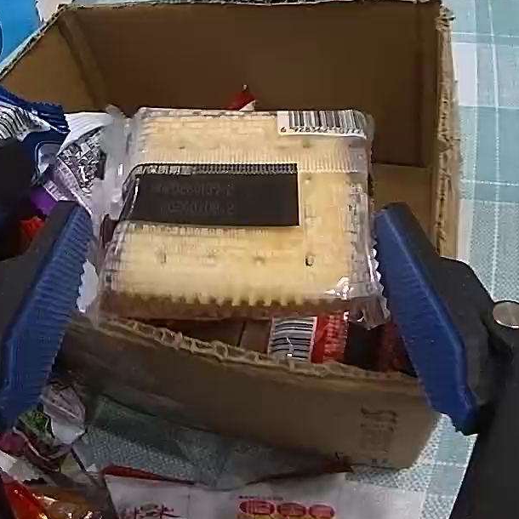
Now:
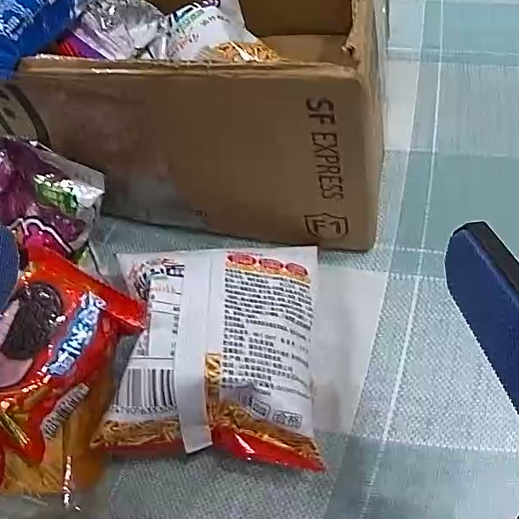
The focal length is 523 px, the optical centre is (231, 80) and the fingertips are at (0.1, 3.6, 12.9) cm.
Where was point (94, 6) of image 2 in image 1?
[69, 152]
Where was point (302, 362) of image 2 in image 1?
out of view
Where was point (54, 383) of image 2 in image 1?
out of view
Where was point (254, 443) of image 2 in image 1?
out of view
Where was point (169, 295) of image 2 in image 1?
out of view
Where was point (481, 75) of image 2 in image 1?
out of view
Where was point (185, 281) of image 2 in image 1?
out of view
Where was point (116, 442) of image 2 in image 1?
out of view
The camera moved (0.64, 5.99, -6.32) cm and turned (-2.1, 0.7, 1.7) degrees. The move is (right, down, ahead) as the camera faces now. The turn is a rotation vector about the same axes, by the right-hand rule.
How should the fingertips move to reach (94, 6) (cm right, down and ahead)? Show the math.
In image 1: (69, 152)
Lens distortion: small
Corrected for the turn = (69, 152) rotated by (2.1, -0.7, -1.7) degrees = (65, 138)
Shift in y = 138 - 6 = 132 px
Pixels from centre = 138 - 80 = 58 px
Depth = (focal length × move down - pixels from centre × move ahead) / shift = (523 × 5.99 - 58 × (-6.32)) / 132 = (3132.77 - (-366.56)) / 132 = 3499.33 / 132 = 26.5 cm
Right of the camera ≈ -7.2 cm
Down from the camera ≈ -3.9 cm
From the fingertips = (right, down, depth) - fingertips = (-7.2, -3.9, 26.5) - (0.1, 3.6, 12.9) = (-7.3, -7.5, 13.6) cm
Between the fingers? no
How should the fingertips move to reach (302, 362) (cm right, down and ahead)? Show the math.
In image 1: out of view, so can't triangulate
Estimated depth ≈ 15.5 cm
Right of the camera ≈ 2.4 cm
Down from the camera ≈ 9.4 cm
From the fingertips = (right, down, depth) - fingertips = (2.4, 9.4, 15.5) - (0.1, 3.6, 12.9) = (2.3, 5.8, 2.6) cm
Between the fingers? no
